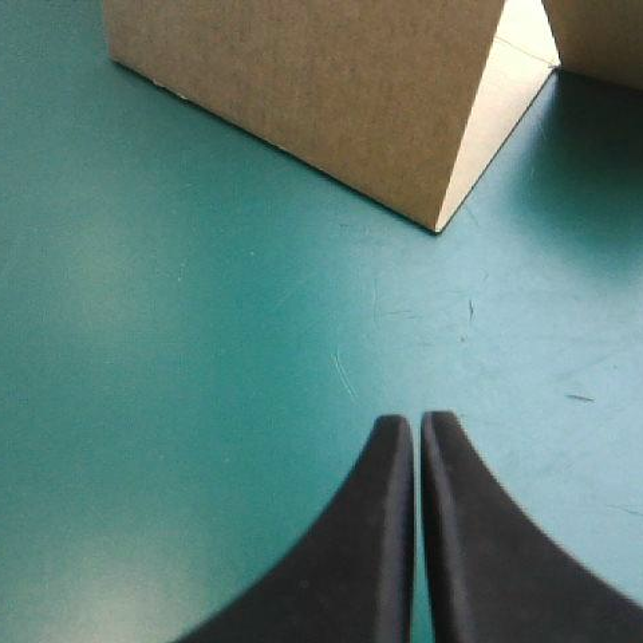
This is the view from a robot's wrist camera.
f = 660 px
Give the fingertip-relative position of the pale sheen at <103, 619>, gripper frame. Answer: 9.7 cm left; 10.1 cm down; 6.0 cm forward
